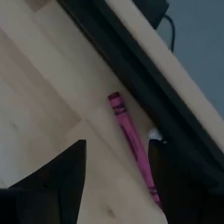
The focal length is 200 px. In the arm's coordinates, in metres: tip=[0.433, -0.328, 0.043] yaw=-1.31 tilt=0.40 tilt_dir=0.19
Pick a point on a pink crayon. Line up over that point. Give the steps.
Pink crayon: at (130, 137)
Spot straight below the gripper: (113, 140)
Error right in the picture ≈ 0.011 m
Error up in the picture ≈ 0.002 m
Picture right, in the arm's axes = (cos(yaw), sin(yaw)) = (cos(-1.31), sin(-1.31)) = (0.258, -0.966)
Picture up, in the arm's axes = (-sin(yaw), cos(yaw)) = (0.966, 0.258)
Move = error right · picture right + error up · picture up = 0.011 · (0.258, -0.966) + 0.002 · (0.966, 0.258) = (0.005, -0.010) m
Goal = tip + move = (0.433, -0.328) + (0.005, -0.010) = (0.438, -0.338) m
Distance to move = √(0.005² + (-0.010)²) = 0.011 m
Lined up before the move (within 0.02 m)? 0.011 < 0.02, so yes
